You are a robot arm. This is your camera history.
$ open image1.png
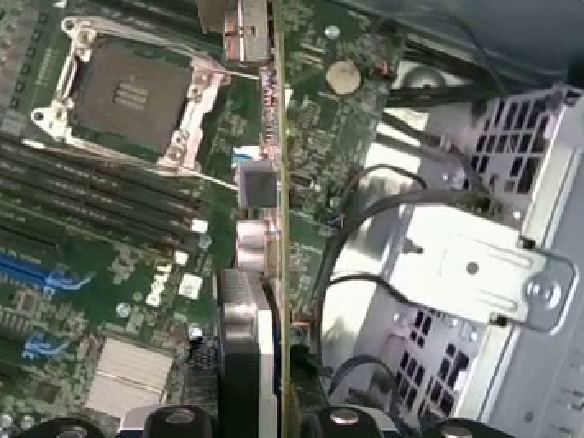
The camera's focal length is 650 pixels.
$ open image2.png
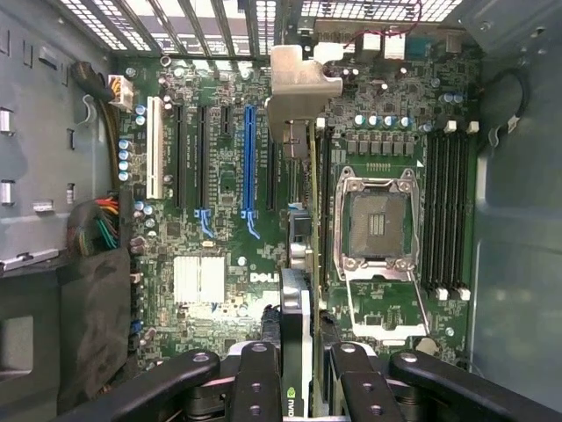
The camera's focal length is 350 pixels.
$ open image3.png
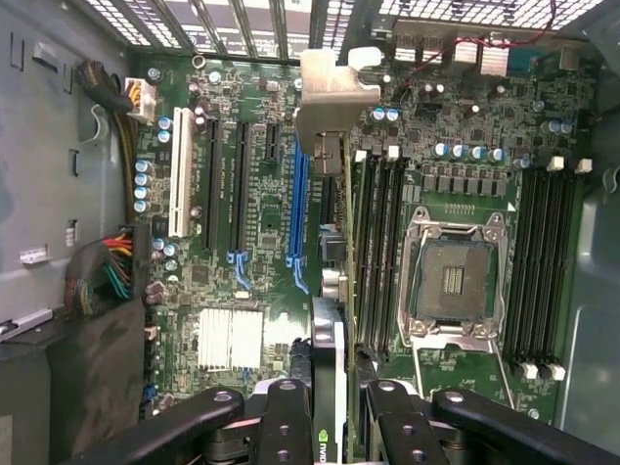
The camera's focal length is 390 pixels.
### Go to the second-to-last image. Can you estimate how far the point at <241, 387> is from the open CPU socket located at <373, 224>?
25.0 centimetres

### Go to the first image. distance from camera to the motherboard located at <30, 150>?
35.8 centimetres

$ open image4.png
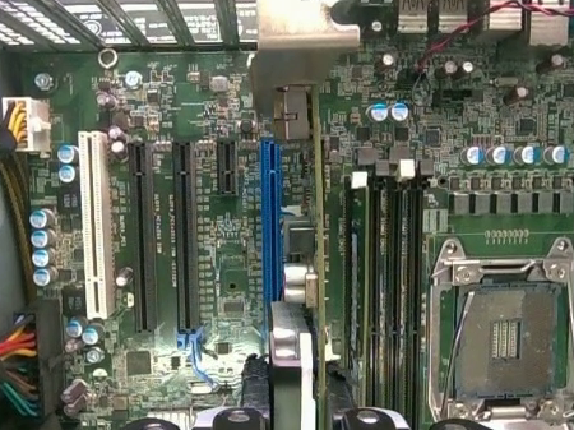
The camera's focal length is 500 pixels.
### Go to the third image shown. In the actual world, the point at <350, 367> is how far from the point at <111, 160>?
20.6 centimetres

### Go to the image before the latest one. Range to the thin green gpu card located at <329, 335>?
13.6 centimetres

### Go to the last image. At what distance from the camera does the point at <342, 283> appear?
24.5 centimetres

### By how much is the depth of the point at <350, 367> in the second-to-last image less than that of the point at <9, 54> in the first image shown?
21.7 centimetres

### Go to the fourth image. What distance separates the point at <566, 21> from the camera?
21.4 centimetres

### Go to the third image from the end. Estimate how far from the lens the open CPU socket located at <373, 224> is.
31.2 centimetres

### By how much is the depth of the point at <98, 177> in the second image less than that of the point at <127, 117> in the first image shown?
8.1 centimetres

